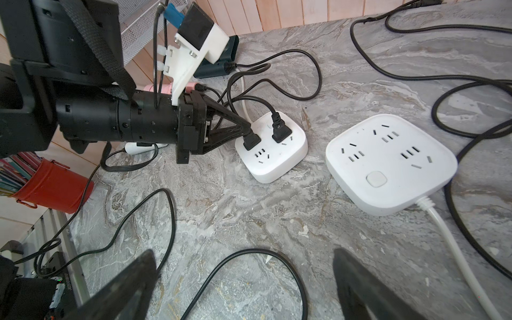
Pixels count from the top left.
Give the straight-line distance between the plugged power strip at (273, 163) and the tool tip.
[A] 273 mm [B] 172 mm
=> [B] 172 mm
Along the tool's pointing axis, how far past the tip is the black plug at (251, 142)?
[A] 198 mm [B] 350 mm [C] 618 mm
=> [A] 198 mm
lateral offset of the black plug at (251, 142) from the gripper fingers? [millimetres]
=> 6 mm right
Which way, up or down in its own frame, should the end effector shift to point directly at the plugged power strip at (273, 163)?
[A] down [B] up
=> [A] down
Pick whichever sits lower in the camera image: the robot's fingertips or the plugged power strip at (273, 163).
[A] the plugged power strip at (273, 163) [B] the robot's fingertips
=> [B] the robot's fingertips
